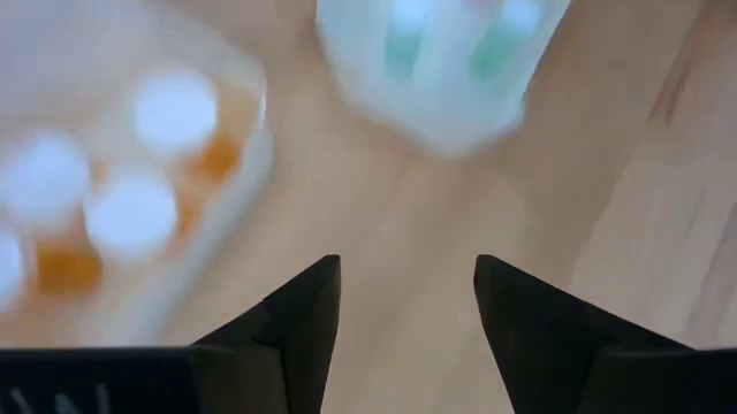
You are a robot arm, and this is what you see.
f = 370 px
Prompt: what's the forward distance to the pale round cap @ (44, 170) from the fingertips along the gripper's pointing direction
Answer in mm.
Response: 92 millimeters

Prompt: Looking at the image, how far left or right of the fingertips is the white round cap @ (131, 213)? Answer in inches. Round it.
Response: Left by 5 inches

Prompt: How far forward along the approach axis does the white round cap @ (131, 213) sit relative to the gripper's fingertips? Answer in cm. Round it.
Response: 9 centimeters

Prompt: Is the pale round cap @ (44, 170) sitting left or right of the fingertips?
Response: Left

